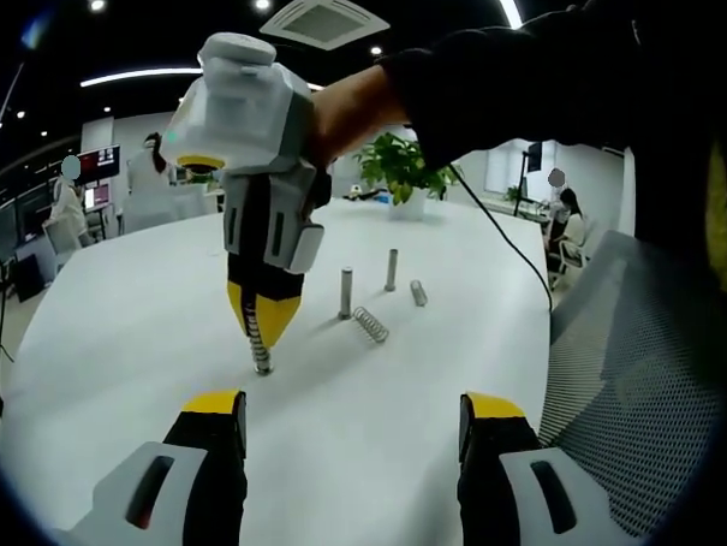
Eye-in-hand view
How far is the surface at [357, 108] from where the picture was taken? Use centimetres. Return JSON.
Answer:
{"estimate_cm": 14.4}
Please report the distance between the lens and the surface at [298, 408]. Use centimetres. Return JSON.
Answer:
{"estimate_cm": 16.4}
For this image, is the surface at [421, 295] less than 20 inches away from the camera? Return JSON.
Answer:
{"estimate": true}
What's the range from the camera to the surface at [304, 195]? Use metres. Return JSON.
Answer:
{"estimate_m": 0.136}
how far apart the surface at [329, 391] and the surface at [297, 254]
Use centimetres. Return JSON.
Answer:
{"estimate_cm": 11.2}
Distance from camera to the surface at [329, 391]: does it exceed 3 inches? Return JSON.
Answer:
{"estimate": true}
